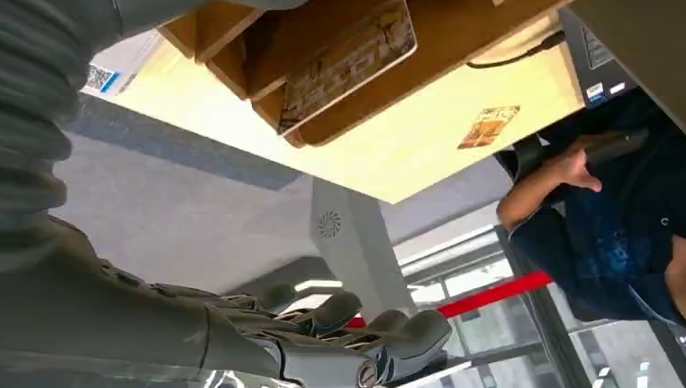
Operator: Find the distance between the box near (222, 27) and the camera. Use cm. Reply in plain English.
Robot: The camera is 15.5 cm from the box near (222, 27).
Operator: So which is further, the spot at pixel (487, 138) or the patterned card near (347, 58)? Reply in plain English.
Robot: The more distant is the spot at pixel (487, 138).
Operator: What distance separates the spot at pixel (489, 210) from the camera in cm? Reply in plain English.
Robot: Maybe 262.6 cm.
